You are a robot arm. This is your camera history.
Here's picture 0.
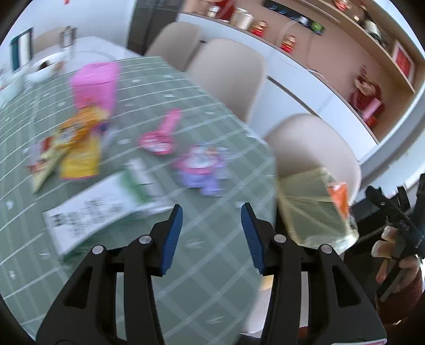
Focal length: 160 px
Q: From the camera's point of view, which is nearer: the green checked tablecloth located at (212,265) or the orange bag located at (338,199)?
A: the green checked tablecloth
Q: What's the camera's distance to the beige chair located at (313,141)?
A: 35.8 cm
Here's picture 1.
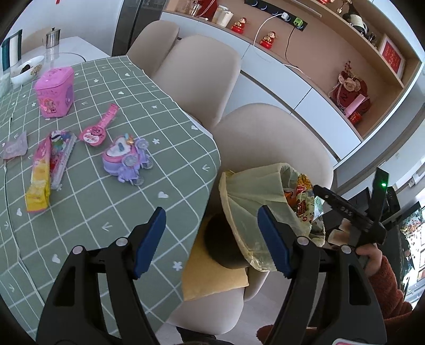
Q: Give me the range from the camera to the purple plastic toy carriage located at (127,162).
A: 20.6 cm
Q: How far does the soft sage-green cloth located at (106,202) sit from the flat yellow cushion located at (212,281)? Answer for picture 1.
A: 36.7 cm
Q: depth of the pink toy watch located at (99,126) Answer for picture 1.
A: 23.9 cm
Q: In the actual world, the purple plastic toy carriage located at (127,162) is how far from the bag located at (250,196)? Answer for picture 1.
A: 20.9 cm
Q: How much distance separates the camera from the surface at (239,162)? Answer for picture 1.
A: 38.8 cm
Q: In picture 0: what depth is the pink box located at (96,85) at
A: 17.9 cm
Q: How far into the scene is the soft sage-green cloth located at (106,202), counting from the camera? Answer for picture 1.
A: 19.7 cm
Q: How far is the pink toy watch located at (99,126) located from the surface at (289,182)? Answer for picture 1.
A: 44.1 cm
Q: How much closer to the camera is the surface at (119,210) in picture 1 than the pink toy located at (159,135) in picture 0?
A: 5.1 cm
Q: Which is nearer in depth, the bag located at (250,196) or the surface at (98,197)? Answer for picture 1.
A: the surface at (98,197)
